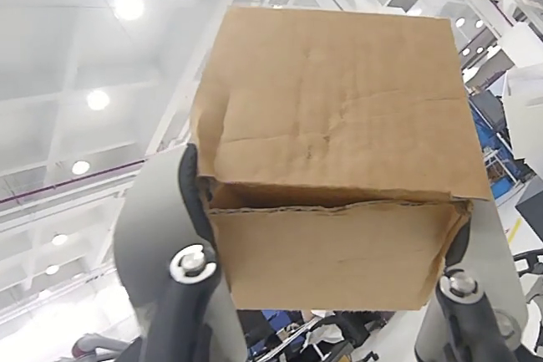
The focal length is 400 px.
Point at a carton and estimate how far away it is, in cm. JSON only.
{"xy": [342, 170], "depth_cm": 10.2}
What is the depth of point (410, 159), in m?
0.105
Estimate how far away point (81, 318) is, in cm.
677.8
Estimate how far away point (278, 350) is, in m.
3.198
